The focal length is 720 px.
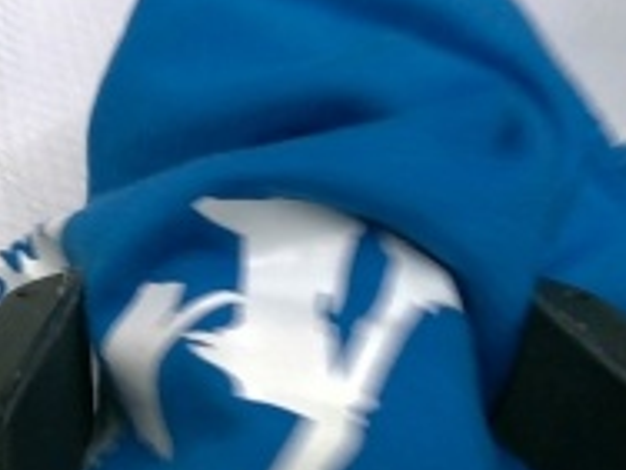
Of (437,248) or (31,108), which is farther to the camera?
(31,108)

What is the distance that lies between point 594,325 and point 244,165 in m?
0.044

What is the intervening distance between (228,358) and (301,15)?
0.193ft

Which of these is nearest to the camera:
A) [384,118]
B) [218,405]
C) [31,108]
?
[218,405]

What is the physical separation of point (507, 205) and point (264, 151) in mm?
32

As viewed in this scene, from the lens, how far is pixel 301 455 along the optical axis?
72 millimetres

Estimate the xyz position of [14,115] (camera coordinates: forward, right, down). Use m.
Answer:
(0.209, -0.089, -0.036)

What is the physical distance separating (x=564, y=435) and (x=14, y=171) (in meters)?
0.161

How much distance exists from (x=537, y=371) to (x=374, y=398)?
0.024m

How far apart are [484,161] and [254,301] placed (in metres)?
0.037

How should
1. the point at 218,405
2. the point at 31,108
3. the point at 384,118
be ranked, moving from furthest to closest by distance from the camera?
the point at 31,108, the point at 384,118, the point at 218,405

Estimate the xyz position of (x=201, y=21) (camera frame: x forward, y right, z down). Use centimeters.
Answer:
(10.8, -1.7, -3.2)

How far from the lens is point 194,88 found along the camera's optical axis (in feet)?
0.333

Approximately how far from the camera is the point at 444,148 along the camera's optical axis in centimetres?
9.7

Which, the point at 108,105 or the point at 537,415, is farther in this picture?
the point at 108,105

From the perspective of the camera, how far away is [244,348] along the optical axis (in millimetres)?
78

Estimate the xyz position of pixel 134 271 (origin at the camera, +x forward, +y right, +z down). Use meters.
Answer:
(0.087, -0.022, 0.005)

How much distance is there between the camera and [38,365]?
72mm

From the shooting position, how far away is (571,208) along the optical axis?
0.364 feet

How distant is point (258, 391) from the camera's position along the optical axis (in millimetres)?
75

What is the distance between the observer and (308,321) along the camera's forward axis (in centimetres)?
8.1

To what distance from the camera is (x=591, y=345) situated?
82 mm

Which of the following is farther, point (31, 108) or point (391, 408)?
point (31, 108)
